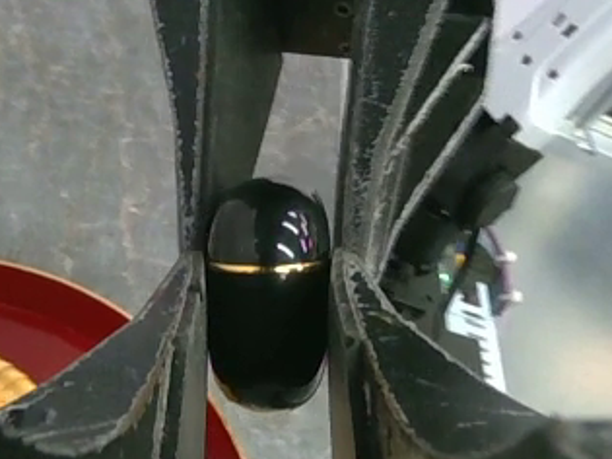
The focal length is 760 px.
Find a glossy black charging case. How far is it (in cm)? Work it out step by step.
Position in the image: (271, 290)
Edge pixels: (268, 179), (268, 409)
Size in pixels = 409 − 179 = 230 px
Physical size ≈ 4.2 cm
Distance from the camera = focal length × physical size ÷ size in pixels = 760 × 4.2 ÷ 230 = 13.9 cm
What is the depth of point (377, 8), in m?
0.14
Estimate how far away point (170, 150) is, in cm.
55.7
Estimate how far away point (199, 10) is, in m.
0.15
